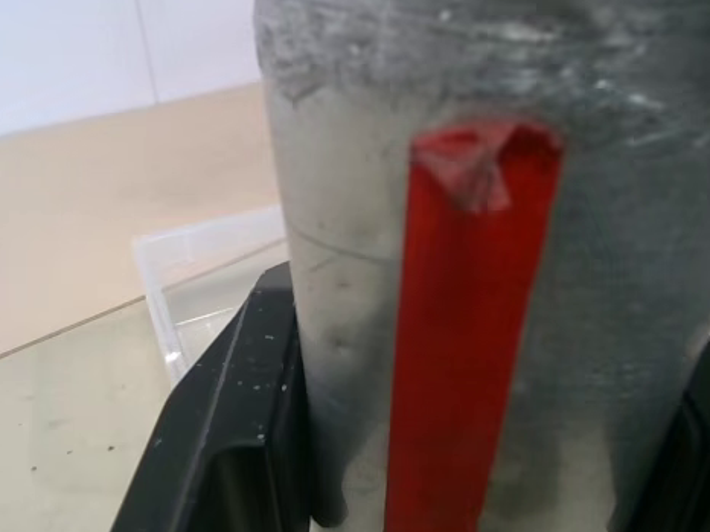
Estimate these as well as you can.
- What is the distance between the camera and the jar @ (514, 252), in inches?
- Approx. 2.1 in.
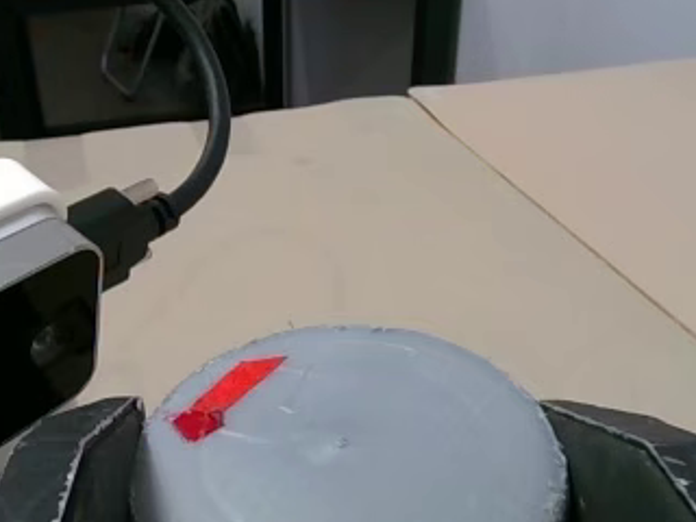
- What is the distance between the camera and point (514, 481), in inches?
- Approx. 3.5 in.
